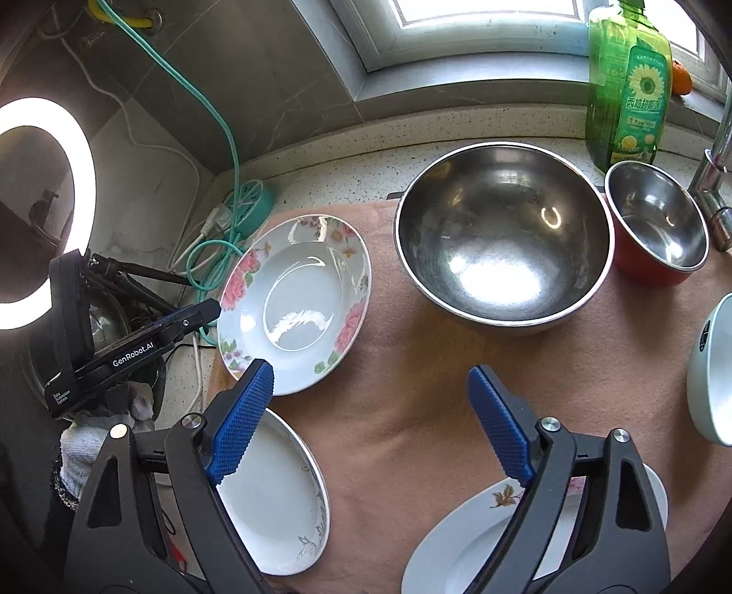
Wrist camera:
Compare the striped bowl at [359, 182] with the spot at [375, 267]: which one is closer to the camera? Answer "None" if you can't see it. None
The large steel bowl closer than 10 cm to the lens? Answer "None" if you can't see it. No
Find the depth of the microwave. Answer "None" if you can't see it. None
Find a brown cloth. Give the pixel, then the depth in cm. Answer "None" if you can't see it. [411, 366], 20.9 cm
